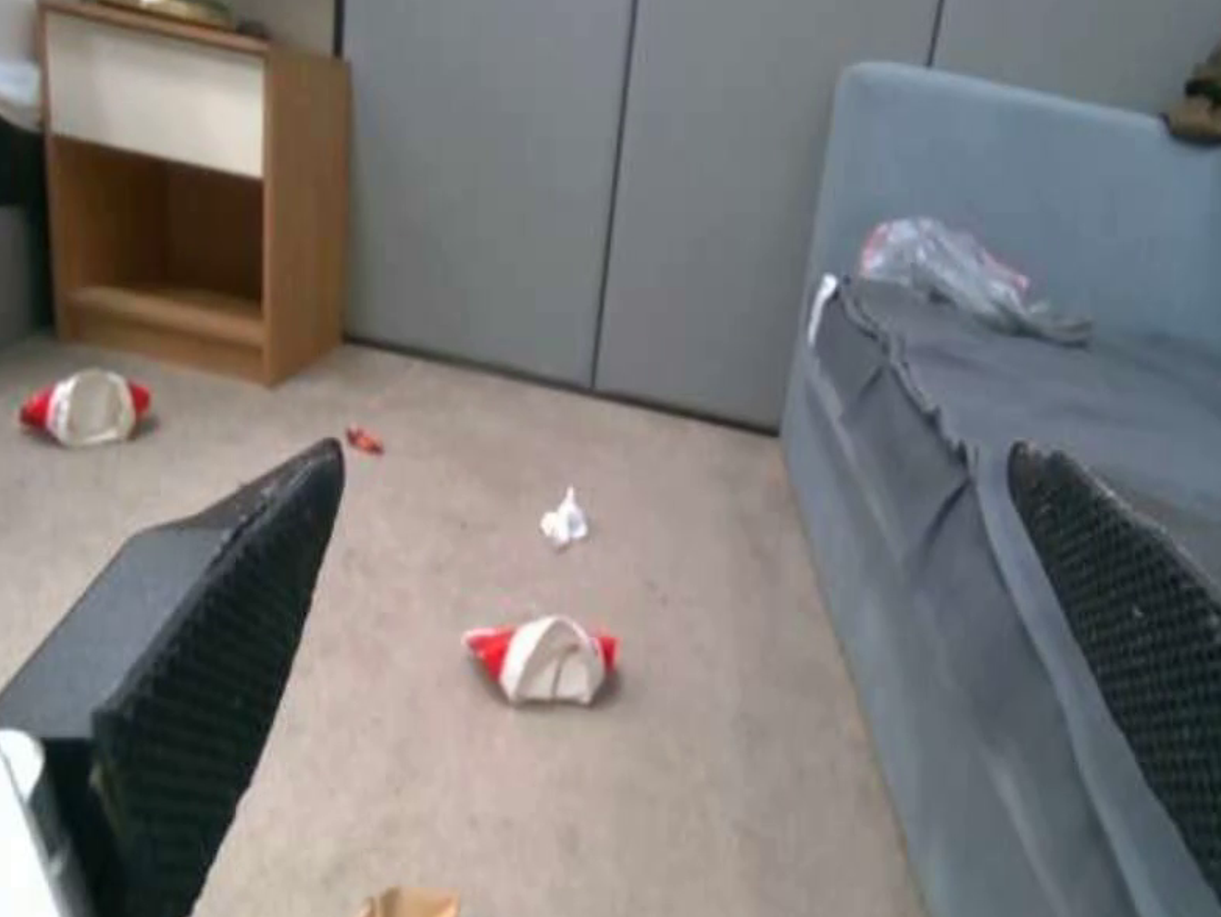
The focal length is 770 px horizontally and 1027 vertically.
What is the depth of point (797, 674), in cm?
85.2
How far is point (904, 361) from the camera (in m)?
0.736
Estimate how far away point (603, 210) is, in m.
1.488
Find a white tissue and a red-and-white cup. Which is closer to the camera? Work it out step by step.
White tissue: at (564, 522), depth ≈ 103.9 cm
Red-and-white cup: at (544, 660), depth ≈ 73.5 cm
Depths: 73.5 < 103.9
Closer to the camera: red-and-white cup
